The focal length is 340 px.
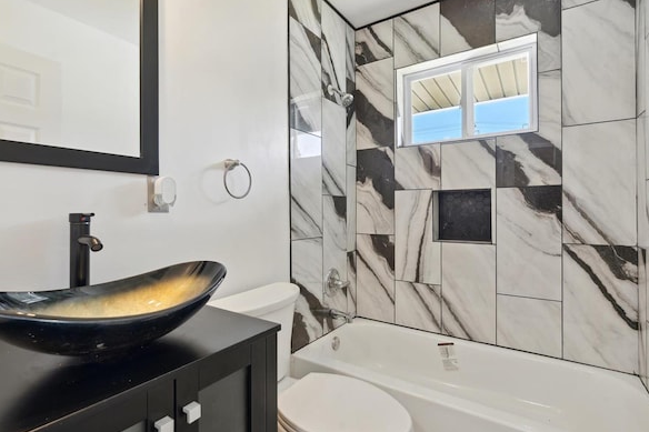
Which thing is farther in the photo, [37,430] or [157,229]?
[157,229]

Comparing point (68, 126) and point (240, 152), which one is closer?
point (68, 126)

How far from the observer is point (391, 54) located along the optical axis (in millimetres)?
2516

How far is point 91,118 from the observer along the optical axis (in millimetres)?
1106

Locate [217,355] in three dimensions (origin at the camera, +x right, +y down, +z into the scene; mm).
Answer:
(-258, 335, 813)

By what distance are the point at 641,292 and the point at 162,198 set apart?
2.31 meters

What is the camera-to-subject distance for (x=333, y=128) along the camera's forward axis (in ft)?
7.93

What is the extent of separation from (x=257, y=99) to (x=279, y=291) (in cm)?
100

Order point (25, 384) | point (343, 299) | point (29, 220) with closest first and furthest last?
point (25, 384), point (29, 220), point (343, 299)

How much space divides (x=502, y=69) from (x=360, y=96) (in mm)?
999

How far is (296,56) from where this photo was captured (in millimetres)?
2046

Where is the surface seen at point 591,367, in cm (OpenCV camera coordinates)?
(147, 83, 190)

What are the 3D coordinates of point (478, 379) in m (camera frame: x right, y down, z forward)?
(0.95, 1.01, 2.13)

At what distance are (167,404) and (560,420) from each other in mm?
2091

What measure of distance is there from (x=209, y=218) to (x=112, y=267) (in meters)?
0.44

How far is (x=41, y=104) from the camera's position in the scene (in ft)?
3.26

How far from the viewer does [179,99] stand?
1.37 meters

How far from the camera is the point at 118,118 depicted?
117 centimetres

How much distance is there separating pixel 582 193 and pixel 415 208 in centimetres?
95

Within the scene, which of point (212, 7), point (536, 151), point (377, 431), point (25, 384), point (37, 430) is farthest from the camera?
point (536, 151)

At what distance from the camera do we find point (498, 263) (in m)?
2.15

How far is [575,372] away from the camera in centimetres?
188
